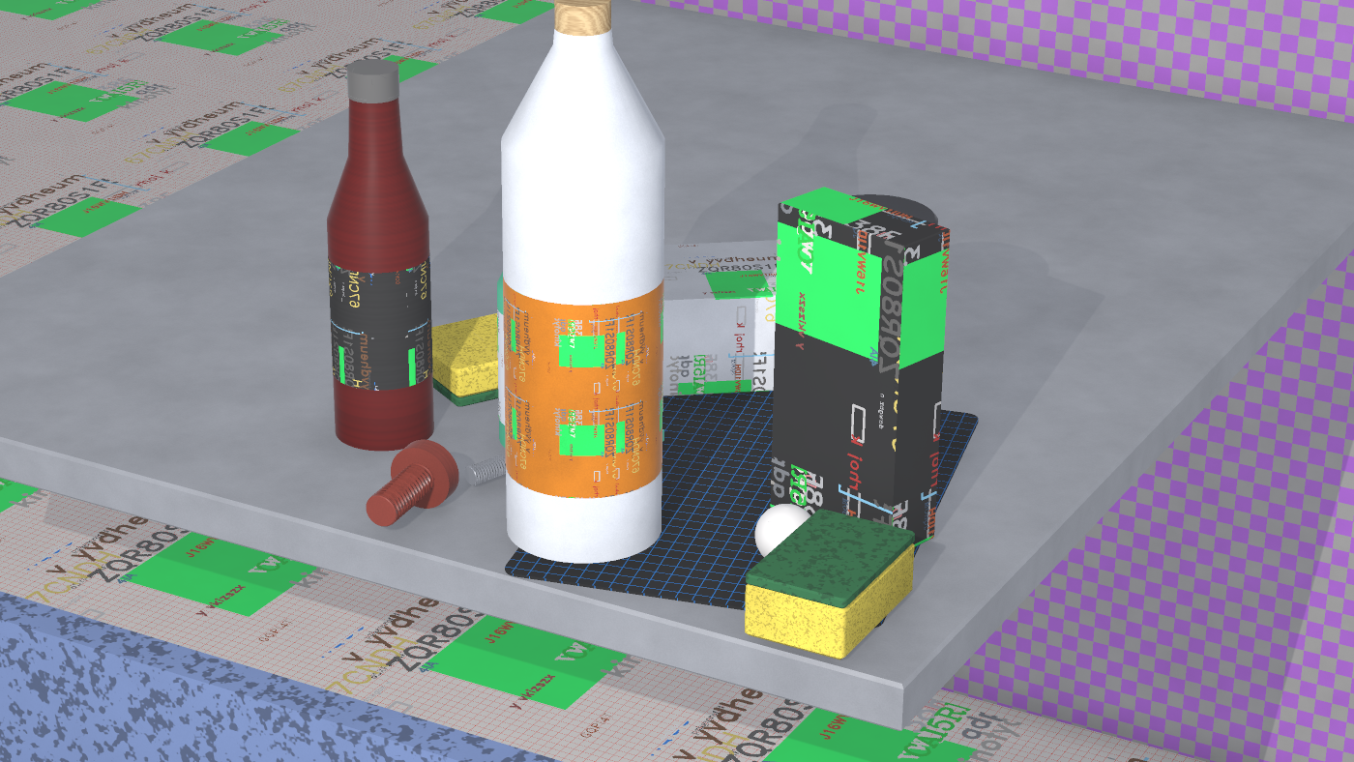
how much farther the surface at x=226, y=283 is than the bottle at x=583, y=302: 0.4 meters.
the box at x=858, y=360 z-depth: 1.6 meters.
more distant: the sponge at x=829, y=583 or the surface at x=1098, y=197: The surface at x=1098, y=197.
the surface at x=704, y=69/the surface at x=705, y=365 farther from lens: The surface at x=704, y=69.
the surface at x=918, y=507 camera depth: 1.6 meters.
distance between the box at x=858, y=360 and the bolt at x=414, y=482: 0.3 meters.
